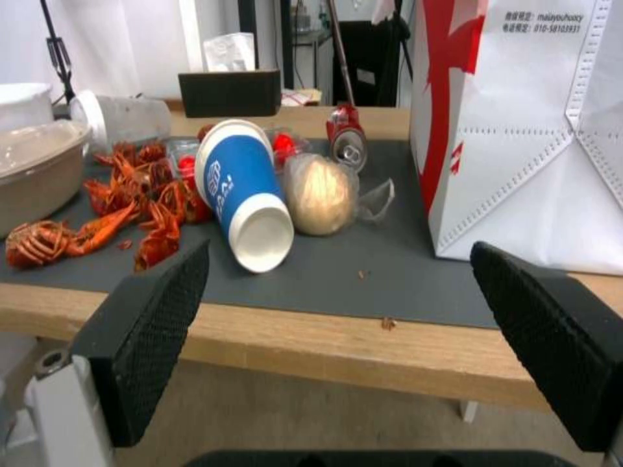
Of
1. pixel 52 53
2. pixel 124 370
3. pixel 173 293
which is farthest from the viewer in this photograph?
pixel 52 53

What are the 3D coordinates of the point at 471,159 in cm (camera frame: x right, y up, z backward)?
(13.7, 4.8, -26.8)

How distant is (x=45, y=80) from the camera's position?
2.964 feet

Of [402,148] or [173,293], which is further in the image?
[402,148]

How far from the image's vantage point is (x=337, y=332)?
0.243 metres

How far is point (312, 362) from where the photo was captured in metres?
0.230

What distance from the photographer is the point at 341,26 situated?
241.6 cm

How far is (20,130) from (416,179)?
1.855 ft

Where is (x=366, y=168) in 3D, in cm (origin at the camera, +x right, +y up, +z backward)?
(8.6, 7.7, -49.2)

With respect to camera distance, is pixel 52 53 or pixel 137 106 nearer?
pixel 137 106

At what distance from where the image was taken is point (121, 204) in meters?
0.382

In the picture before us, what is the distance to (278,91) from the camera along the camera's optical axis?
2.553 ft

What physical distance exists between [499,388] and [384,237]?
0.162 metres

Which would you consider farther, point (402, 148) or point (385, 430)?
point (385, 430)

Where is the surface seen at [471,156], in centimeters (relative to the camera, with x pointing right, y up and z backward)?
(13.6, 5.0, -26.7)

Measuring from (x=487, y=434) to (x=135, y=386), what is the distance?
1.233m

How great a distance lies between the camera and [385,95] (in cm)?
203.9

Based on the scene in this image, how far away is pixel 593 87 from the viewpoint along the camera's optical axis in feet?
0.799

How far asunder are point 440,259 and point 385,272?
0.059m

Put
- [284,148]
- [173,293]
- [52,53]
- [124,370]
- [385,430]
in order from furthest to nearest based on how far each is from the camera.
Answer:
[385,430] > [52,53] > [284,148] > [173,293] > [124,370]

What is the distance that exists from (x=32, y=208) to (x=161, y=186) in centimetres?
14.3

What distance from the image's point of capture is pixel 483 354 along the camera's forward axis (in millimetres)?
220

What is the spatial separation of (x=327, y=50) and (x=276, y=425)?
72.03 inches
